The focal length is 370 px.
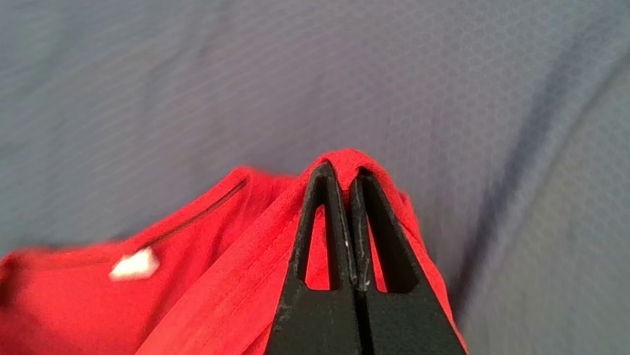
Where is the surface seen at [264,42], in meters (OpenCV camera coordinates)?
(-0.035, -0.094, 0.257)

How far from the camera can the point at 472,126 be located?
0.792 ft

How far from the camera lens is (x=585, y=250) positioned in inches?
9.02

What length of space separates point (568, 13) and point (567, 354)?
0.696 ft

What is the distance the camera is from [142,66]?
26.1 centimetres

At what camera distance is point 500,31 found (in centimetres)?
24.3

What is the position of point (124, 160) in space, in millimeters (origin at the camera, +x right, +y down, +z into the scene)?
(-136, -12, 260)

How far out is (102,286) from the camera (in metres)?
0.255

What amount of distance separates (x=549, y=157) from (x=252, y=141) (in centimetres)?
19.0

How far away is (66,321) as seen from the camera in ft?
0.821

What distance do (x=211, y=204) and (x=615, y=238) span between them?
0.258m

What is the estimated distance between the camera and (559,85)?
9.25 inches

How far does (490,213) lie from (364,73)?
0.397 feet

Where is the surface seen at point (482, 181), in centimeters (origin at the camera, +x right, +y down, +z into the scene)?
(10.6, 0.3, 23.7)

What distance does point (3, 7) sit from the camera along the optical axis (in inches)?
10.09

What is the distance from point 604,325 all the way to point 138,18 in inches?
14.22

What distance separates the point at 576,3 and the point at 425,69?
0.103 m

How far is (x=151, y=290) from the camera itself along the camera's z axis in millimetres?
254
